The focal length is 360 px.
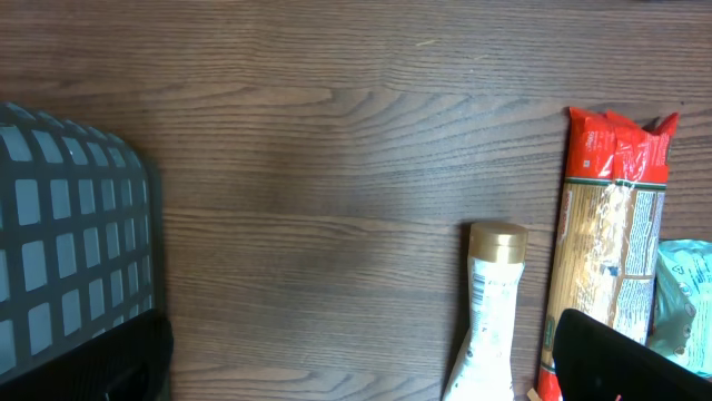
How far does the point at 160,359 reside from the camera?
0.295 ft

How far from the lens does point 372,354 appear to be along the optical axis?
0.37m

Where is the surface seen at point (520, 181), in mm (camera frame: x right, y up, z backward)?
(159, 20, -354)

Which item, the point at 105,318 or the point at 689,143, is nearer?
the point at 105,318

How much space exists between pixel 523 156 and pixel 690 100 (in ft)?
0.54

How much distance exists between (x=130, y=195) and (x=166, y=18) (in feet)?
0.61

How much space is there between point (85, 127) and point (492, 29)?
0.37 meters

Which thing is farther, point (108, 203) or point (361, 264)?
point (361, 264)

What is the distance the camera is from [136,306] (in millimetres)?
304

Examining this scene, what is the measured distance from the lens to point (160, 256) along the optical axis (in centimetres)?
36.9

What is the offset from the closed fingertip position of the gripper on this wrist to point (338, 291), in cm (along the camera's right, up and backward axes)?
(-1.9, -5.8, -27.5)

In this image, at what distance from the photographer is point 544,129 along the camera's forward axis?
349 mm

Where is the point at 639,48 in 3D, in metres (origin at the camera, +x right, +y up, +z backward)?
(0.268, 0.146, -0.340)

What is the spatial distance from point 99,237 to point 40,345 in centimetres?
7.9

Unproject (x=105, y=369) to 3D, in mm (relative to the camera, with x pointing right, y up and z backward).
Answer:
(-50, -33, -71)

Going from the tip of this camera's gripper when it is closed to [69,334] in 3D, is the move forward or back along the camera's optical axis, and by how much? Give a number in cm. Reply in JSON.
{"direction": "forward", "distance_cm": 13.3}

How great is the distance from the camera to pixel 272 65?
356 mm

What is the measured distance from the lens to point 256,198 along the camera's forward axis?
0.37 meters

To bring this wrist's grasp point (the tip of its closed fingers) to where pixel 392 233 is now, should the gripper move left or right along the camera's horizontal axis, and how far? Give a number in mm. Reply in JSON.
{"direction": "right", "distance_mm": 35}

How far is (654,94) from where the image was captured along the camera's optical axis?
0.34 metres

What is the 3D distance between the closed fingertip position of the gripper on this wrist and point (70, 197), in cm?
23.7

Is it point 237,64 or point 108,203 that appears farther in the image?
point 237,64

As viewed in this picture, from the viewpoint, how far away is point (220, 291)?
0.38 m

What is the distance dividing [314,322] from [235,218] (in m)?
0.13

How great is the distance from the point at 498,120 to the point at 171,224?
1.136ft
